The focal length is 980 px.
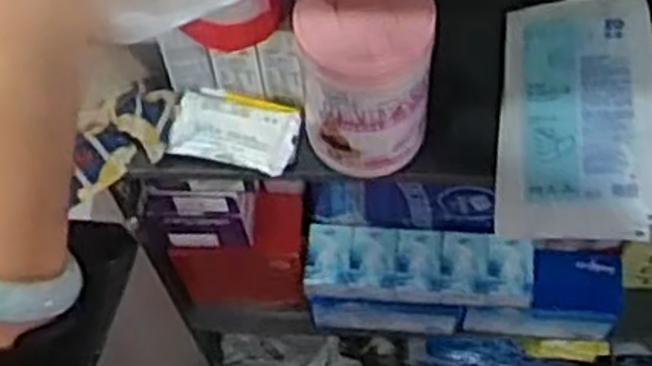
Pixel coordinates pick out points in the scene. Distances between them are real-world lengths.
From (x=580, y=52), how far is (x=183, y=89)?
34.8cm

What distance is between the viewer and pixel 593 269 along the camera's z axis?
1.184 meters

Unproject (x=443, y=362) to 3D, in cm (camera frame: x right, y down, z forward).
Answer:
(19.2, 29.3, 159.4)

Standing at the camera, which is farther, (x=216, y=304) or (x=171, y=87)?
(x=216, y=304)

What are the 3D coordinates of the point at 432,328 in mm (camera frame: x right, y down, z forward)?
(134, 183, 1223)

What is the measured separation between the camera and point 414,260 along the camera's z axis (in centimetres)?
113.6

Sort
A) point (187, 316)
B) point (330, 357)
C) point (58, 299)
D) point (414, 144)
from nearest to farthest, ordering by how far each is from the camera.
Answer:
1. point (58, 299)
2. point (414, 144)
3. point (187, 316)
4. point (330, 357)

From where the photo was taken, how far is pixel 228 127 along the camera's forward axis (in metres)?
0.824

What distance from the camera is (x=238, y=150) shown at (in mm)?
819

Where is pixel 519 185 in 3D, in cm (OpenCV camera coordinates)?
(16.4, 0.2, 81.9)

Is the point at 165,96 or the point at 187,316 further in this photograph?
the point at 187,316

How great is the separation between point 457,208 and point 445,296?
0.109 m

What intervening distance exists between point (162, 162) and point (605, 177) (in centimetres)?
37.3

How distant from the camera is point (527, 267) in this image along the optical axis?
113.2cm

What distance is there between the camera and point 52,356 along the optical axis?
0.391 meters

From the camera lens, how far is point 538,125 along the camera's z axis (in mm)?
840

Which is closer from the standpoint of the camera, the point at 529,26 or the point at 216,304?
the point at 529,26

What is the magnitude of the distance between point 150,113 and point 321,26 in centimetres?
20.5

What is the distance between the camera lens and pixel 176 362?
116.9 cm

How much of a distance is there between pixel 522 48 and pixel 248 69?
0.808ft

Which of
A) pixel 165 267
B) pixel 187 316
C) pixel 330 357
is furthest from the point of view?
pixel 330 357

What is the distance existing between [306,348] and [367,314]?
0.295 m

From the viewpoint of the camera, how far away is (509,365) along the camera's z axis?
1.598 meters
